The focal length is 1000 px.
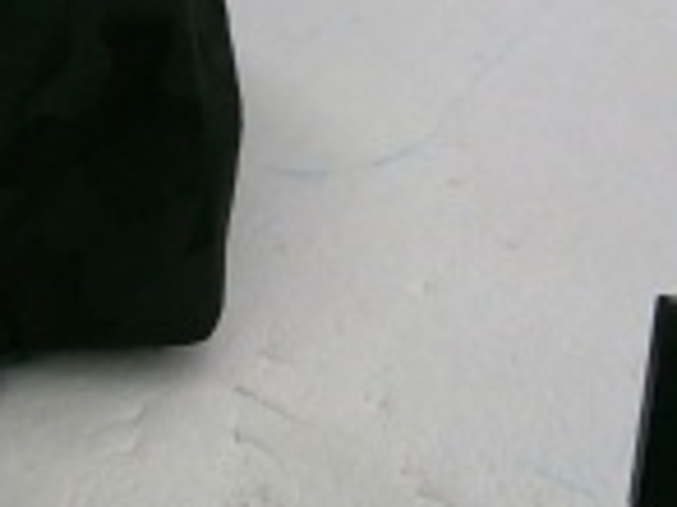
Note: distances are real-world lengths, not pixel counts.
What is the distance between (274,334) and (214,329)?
12mm

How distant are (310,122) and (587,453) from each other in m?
0.116

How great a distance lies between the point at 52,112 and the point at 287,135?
0.094 meters

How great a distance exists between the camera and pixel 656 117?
27.2cm

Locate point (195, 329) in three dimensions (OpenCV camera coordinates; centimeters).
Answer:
(-2.8, 1.5, 19.0)

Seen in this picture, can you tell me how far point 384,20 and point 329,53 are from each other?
0.026 m

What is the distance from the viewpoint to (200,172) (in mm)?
183

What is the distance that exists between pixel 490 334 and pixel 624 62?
120 millimetres

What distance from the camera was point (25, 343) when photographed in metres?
0.187

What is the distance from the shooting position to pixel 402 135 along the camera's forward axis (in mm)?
259

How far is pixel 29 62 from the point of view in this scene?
0.540ft

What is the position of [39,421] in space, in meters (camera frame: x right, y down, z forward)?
(-0.056, 0.031, 0.179)

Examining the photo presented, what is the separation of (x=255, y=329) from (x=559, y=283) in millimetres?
66

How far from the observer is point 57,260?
0.180 metres

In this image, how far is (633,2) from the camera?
325mm

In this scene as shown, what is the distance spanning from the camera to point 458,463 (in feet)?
0.595

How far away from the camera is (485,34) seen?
30.3 centimetres

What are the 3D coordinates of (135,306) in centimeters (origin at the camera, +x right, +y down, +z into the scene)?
(-3.9, 1.0, 18.7)
